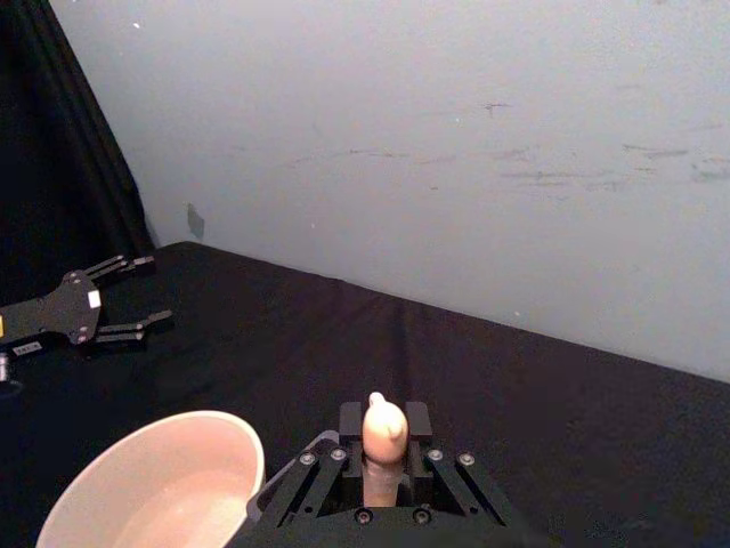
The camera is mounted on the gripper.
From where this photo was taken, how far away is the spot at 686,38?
27.6 cm

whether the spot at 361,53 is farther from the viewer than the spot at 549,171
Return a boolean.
True

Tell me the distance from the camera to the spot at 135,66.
71.2 cm

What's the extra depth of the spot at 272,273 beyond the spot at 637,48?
38.3 cm

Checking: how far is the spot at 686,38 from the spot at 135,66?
73.6 cm

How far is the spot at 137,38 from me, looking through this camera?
66.8 cm

